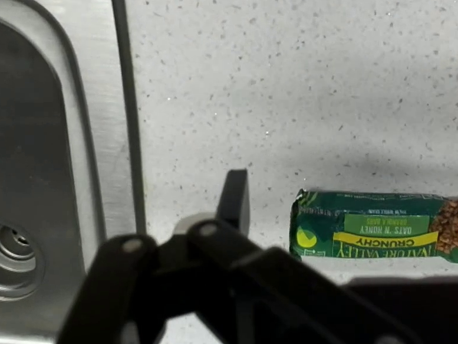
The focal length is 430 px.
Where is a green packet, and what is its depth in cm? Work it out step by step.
Position in the image: (348, 224)
Opposite edges: (387, 257), (389, 193)
Apparent span = sqrt((389 - 387)**2 + (257 - 193)**2) = 64 px
Physical span ~ 4.1 cm
Distance = focal length * physical span / apparent span = 430 * 4.1 / 64 = 27.5 cm
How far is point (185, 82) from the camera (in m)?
0.269
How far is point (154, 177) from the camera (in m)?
0.294
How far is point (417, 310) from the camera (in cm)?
8.7
